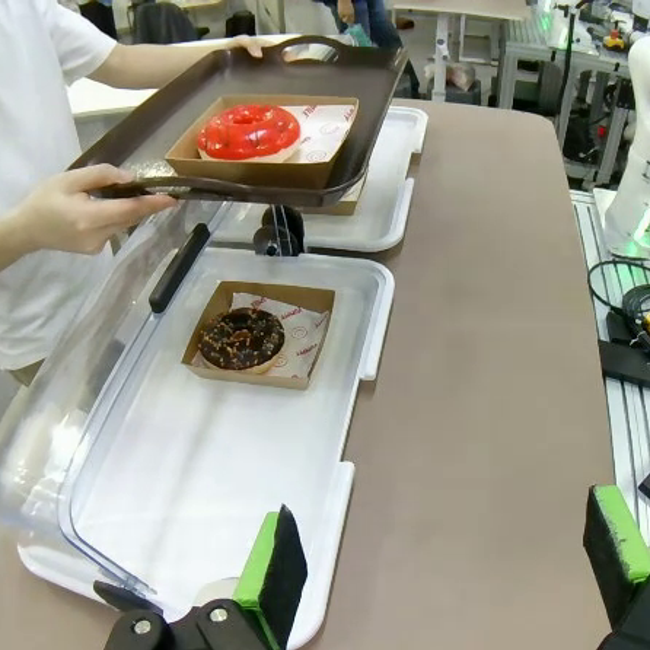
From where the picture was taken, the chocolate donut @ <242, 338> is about 55.1 centimetres away.
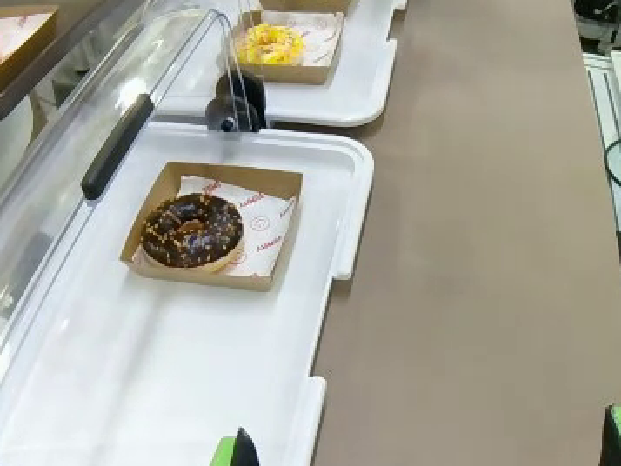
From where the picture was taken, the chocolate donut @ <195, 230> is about 55.1 centimetres away.
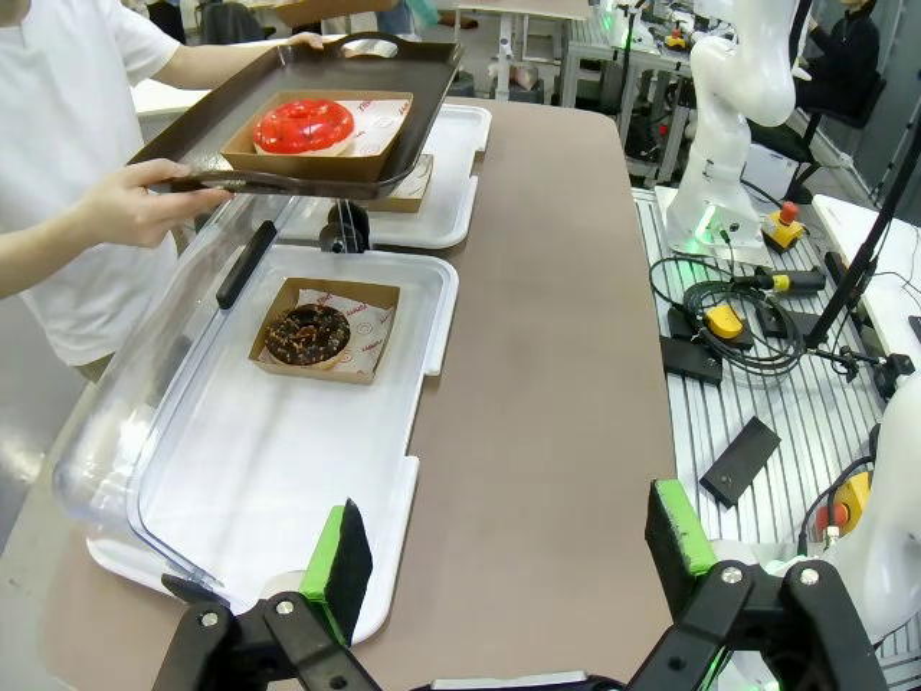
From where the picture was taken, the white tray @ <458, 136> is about 89.9 centimetres away.
